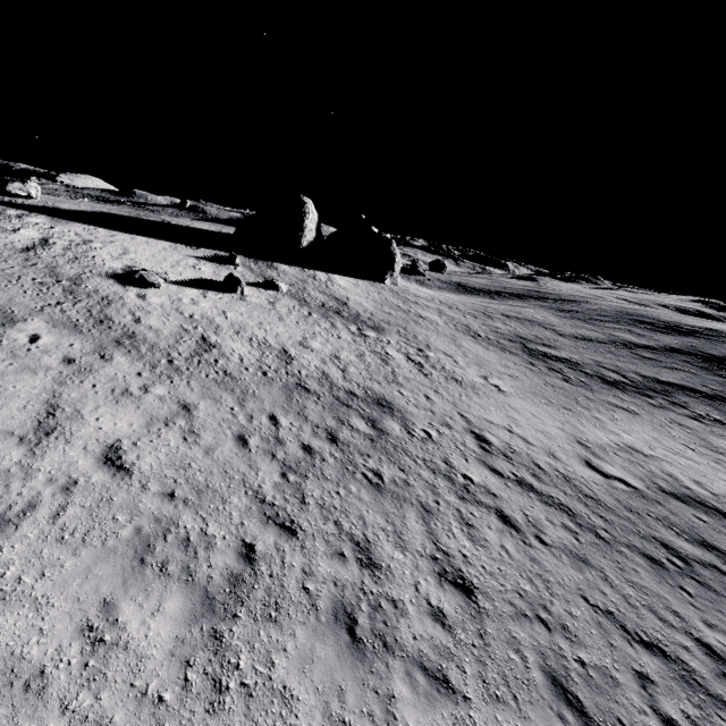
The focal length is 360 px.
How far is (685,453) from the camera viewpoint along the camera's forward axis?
17.7m

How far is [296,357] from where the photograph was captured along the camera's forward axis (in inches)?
712

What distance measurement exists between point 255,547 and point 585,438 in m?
16.0

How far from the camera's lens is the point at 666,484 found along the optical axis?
47.6 feet

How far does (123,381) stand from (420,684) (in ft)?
37.7

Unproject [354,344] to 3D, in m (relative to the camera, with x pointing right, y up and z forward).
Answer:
(-0.54, 1.18, 22.91)

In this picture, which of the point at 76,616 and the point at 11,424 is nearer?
the point at 76,616

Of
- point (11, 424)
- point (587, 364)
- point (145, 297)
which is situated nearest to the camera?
point (11, 424)

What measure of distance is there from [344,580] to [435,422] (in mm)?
8910

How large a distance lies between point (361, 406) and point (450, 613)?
8588mm

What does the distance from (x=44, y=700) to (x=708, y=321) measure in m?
89.3

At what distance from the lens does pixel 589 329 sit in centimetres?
4519

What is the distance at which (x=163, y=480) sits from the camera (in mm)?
8688

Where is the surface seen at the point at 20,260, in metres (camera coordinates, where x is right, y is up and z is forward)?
(-16.44, 4.94, 17.45)

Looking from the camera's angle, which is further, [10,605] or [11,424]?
[11,424]

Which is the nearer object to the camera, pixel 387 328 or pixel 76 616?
pixel 76 616

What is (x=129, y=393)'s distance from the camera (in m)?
11.4

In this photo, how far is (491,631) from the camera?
7.30 meters

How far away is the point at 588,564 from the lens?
963 cm

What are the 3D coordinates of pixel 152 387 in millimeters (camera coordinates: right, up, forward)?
(-6979, -809, 12039)

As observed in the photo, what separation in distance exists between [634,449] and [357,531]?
1533 centimetres

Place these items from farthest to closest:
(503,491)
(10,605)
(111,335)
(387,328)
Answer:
(387,328), (111,335), (503,491), (10,605)

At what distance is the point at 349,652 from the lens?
6.29 meters
